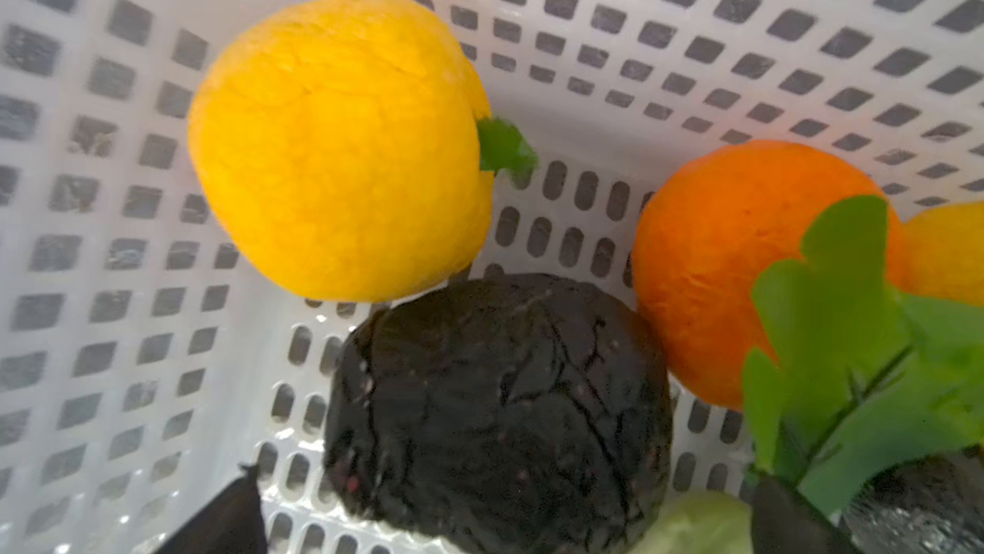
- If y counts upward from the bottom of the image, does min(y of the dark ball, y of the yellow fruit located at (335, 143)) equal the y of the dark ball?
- Yes
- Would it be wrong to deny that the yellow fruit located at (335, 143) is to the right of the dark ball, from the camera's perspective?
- No
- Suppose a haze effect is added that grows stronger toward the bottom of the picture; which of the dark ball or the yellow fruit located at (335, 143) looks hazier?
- The dark ball
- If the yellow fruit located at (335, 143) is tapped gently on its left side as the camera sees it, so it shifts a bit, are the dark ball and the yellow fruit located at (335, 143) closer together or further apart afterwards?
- Closer together
